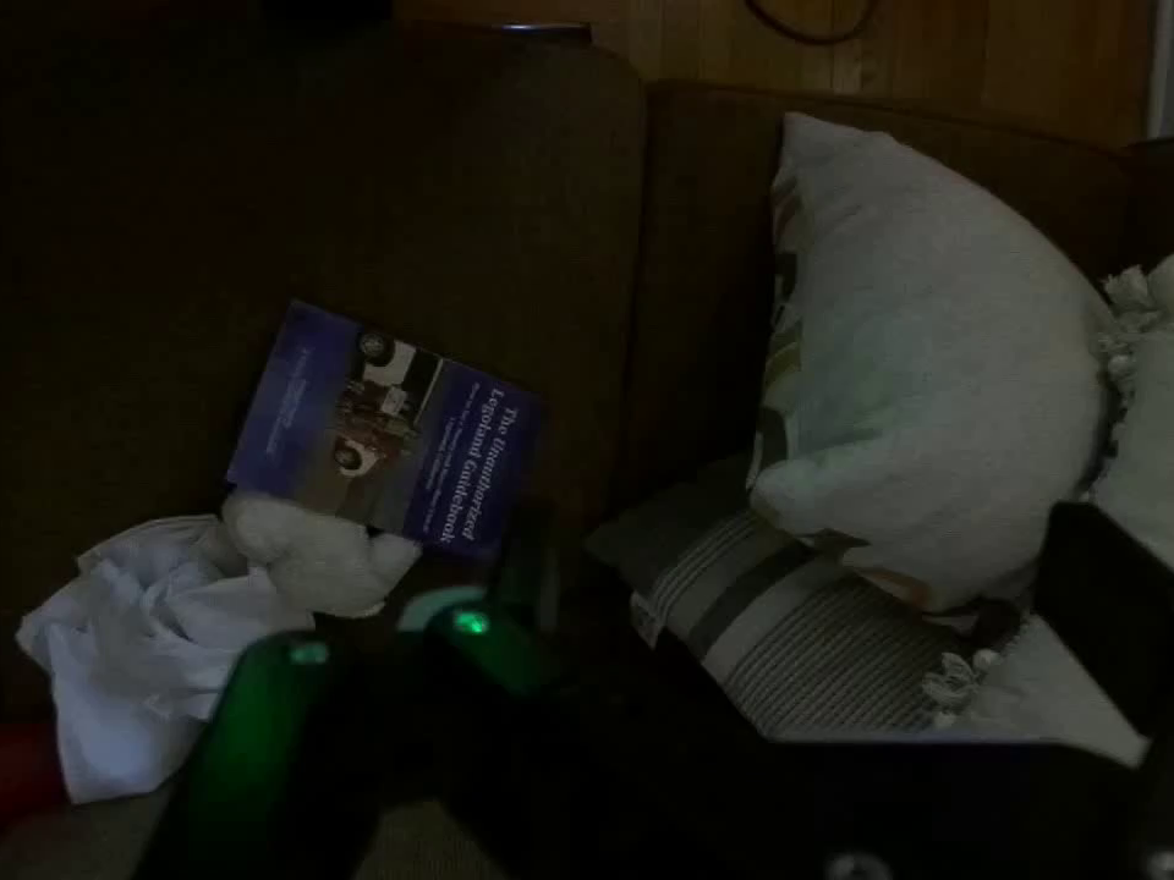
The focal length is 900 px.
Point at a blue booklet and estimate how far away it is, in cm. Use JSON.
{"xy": [387, 429], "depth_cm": 74.7}
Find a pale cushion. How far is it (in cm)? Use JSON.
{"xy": [937, 391], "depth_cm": 60.9}
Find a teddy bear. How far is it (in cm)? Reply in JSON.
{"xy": [319, 555], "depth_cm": 70.7}
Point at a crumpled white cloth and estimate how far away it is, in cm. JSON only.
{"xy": [160, 649], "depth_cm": 68.7}
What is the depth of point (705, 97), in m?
0.813
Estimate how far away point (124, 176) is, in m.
0.682
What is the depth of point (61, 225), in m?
0.677
